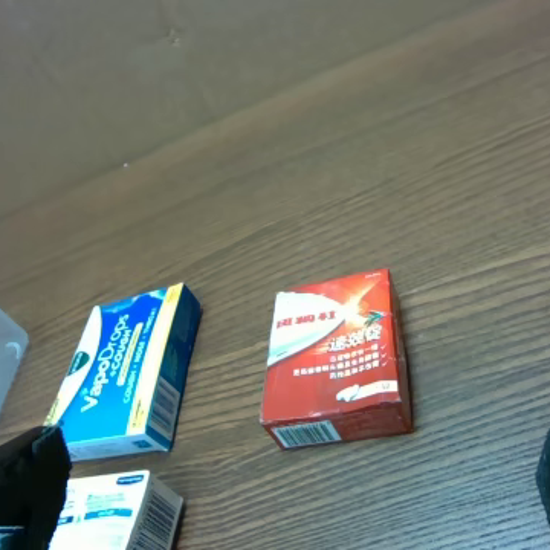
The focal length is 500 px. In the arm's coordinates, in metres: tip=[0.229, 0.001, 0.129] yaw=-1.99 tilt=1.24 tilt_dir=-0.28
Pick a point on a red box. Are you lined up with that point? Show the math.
Red box: pixel (336, 359)
Spot straight below the gripper: below the image
Gap right in the image ~ -0.026 m
Gap up in the image ~ 0.108 m
Image right, in the arm's axes = (cos(yaw), sin(yaw)) = (cos(-1.99), sin(-1.99)) = (-0.407, -0.913)
Image up, in the arm's axes = (-sin(yaw), cos(yaw)) = (0.913, -0.407)
Move = gap right * image right + gap up * image up = -0.026 * (-0.407, -0.913) + 0.108 * (0.913, -0.407) = (0.109, -0.020) m
New position = tip + move = (0.229, 0.001) + (0.109, -0.020) = (0.338, -0.019) m
Distance to move = sqrt(0.109**2 + (-0.020)**2) = 0.111 m
Lined up (within 0.02 m)? 0.111 >= 0.02, so no
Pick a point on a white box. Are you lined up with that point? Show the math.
White box: pixel (110, 512)
Spot straight below the gripper: below the image
Gap right in the image ~ -0.138 m
Gap up in the image ~ 0.041 m
Image right, in the arm's axes = (cos(yaw), sin(yaw)) = (cos(-1.99), sin(-1.99)) = (-0.407, -0.913)
Image up, in the arm's axes = (-sin(yaw), cos(yaw)) = (0.913, -0.407)
Move = gap right * image right + gap up * image up = -0.138 * (-0.407, -0.913) + 0.041 * (0.913, -0.407) = (0.094, 0.109) m
New position = tip + move = (0.229, 0.001) + (0.094, 0.109) = (0.323, 0.110) m
Distance to move = sqrt(0.094**2 + 0.109**2) = 0.144 m
Lined up (within 0.02 m)? 0.144 >= 0.02, so no
